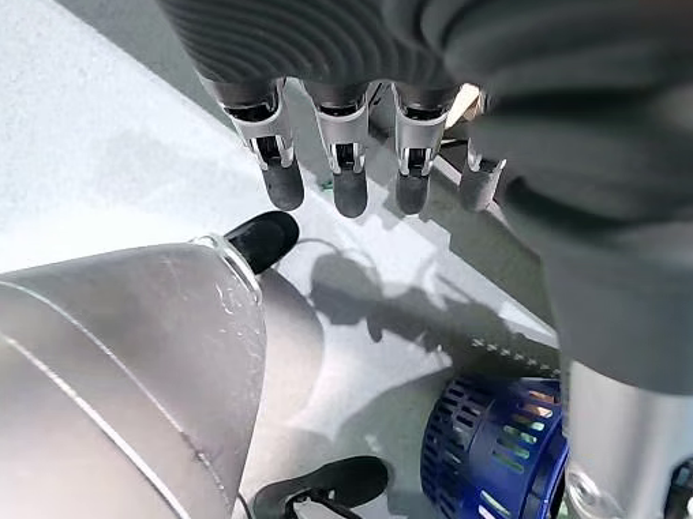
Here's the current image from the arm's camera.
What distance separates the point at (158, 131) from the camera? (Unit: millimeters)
627 millimeters.
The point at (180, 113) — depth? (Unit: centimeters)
63.1 centimeters.
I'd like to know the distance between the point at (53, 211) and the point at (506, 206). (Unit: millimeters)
667 millimeters.
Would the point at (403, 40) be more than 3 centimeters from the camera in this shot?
Yes.
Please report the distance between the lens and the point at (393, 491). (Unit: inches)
26.4 inches.
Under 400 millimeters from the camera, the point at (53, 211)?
No.
